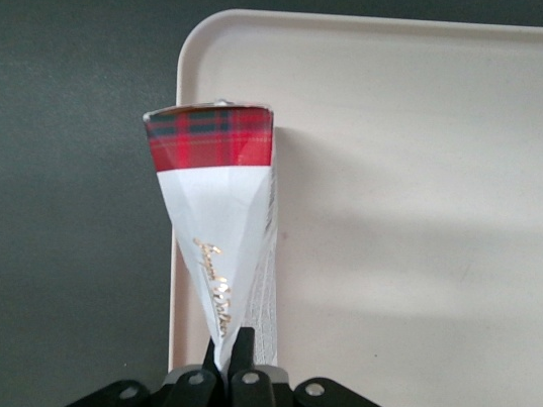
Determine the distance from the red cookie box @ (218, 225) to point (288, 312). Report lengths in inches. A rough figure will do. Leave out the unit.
5
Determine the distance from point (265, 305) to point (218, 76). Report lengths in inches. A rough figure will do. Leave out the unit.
5
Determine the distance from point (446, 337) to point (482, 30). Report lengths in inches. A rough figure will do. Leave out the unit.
7
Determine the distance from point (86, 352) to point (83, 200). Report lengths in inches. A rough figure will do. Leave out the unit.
4
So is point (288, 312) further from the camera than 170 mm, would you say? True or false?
True
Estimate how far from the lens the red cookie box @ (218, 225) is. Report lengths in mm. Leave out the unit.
134
